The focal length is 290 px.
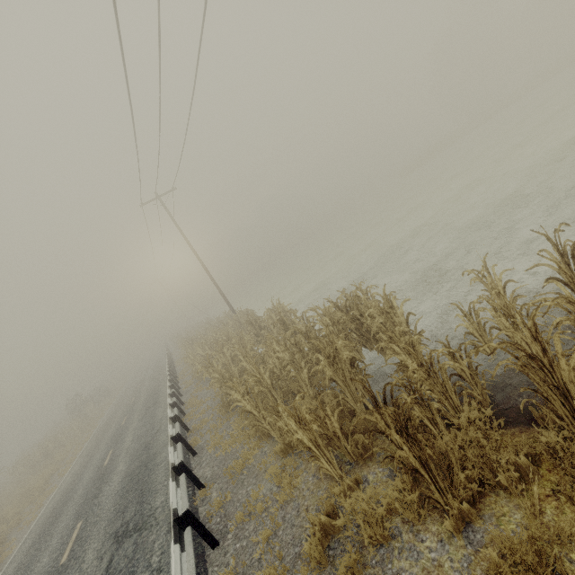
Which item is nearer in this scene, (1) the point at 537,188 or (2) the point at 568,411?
(2) the point at 568,411

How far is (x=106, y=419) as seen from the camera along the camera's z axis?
82.6 ft

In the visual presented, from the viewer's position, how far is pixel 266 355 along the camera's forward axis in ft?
32.8

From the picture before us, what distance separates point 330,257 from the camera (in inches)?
1196

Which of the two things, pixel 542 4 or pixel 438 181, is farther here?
pixel 542 4

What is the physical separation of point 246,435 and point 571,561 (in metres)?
6.64

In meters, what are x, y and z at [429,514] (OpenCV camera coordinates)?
(1.79, 2.87, 3.64)

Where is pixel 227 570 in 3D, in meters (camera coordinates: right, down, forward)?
(-0.98, 4.64, 4.72)

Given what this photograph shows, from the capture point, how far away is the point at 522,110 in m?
35.0

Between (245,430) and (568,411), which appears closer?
(568,411)

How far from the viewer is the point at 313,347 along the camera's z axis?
838cm

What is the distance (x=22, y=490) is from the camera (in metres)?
20.5

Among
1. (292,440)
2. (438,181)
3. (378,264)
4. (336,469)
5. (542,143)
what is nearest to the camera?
(336,469)

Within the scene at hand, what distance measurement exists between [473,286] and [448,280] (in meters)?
1.20

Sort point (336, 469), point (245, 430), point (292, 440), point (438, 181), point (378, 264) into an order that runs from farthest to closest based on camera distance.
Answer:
1. point (438, 181)
2. point (378, 264)
3. point (245, 430)
4. point (292, 440)
5. point (336, 469)

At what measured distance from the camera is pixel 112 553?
6746 millimetres
